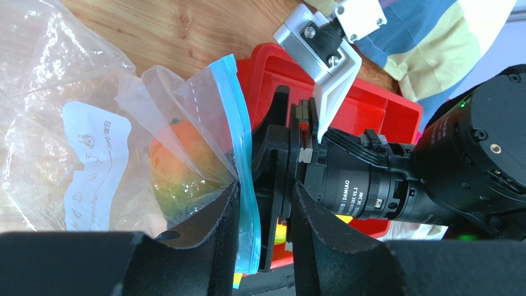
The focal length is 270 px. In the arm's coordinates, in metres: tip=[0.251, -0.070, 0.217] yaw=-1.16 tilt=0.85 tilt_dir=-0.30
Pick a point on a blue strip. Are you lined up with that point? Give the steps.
Blue strip: at (247, 239)
Where the gripper would land if lowered vertically: (265, 184)
Gap right in the picture ≈ -0.014 m
Gap up in the picture ≈ -0.029 m
Picture right, in the arm's axes = (cos(yaw), sin(yaw)) = (cos(-1.16), sin(-1.16)) = (0.399, -0.917)
Picture up, in the arm's axes = (-sin(yaw), cos(yaw)) = (0.917, 0.399)
Move = gap right · picture right + gap up · picture up = -0.014 · (0.399, -0.917) + (-0.029) · (0.917, 0.399) = (-0.032, 0.001) m
New position = tip + move = (0.251, -0.070) + (-0.032, 0.001) = (0.219, -0.069) m
Length of the move = √((-0.032)² + 0.001²) = 0.032 m
Lined up (within 0.02 m)? 0.032 ≥ 0.02, so no
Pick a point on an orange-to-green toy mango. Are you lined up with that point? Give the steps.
Orange-to-green toy mango: at (170, 189)
Where the gripper would land if lowered vertically: (265, 184)
Gap right in the picture ≈ -0.041 m
Gap up in the picture ≈ -0.007 m
Picture right, in the arm's axes = (cos(yaw), sin(yaw)) = (cos(-1.16), sin(-1.16)) = (0.399, -0.917)
Picture up, in the arm's axes = (-sin(yaw), cos(yaw)) = (0.917, 0.399)
Move = gap right · picture right + gap up · picture up = -0.041 · (0.399, -0.917) + (-0.007) · (0.917, 0.399) = (-0.023, 0.035) m
New position = tip + move = (0.251, -0.070) + (-0.023, 0.035) = (0.228, -0.035) m
Length of the move = √((-0.023)² + 0.035²) = 0.042 m
Lined up (within 0.02 m)? 0.042 ≥ 0.02, so no
